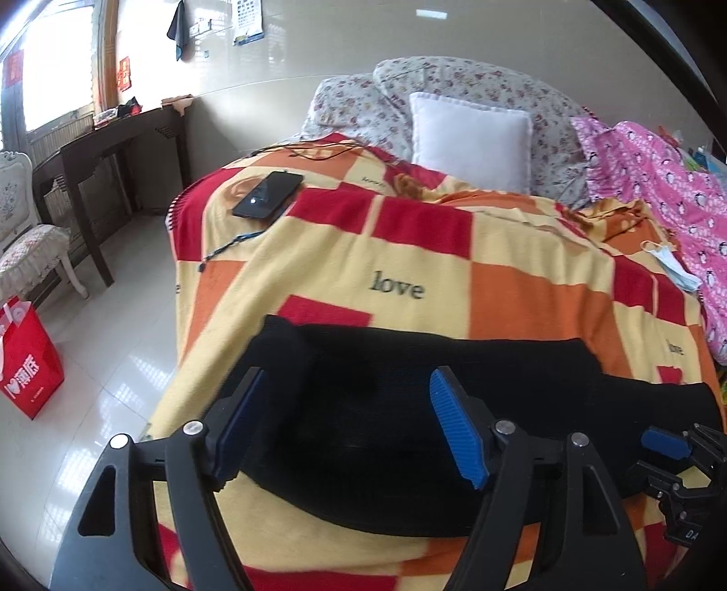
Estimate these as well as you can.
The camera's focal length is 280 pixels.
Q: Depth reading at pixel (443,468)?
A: Approximately 13.7 centimeters.
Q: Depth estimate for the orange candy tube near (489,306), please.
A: I don't see an orange candy tube.
